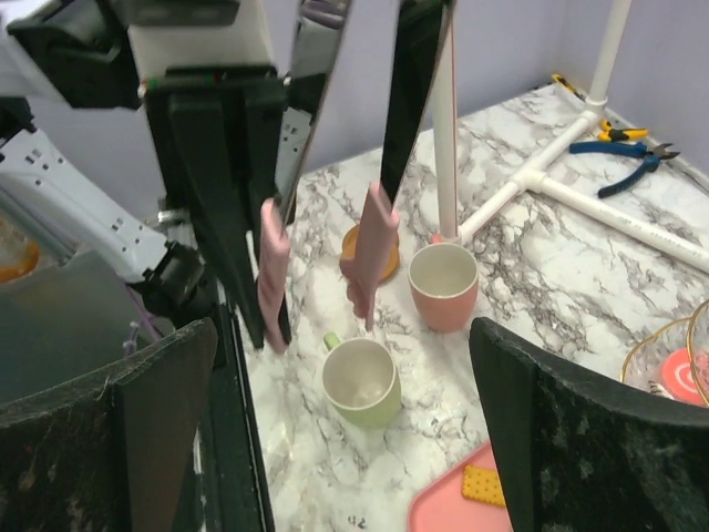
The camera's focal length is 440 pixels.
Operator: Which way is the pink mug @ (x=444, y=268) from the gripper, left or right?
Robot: Right
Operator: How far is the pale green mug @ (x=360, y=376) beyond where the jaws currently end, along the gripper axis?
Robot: 0.161 m
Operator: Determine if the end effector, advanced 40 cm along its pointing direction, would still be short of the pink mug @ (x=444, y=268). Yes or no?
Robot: No
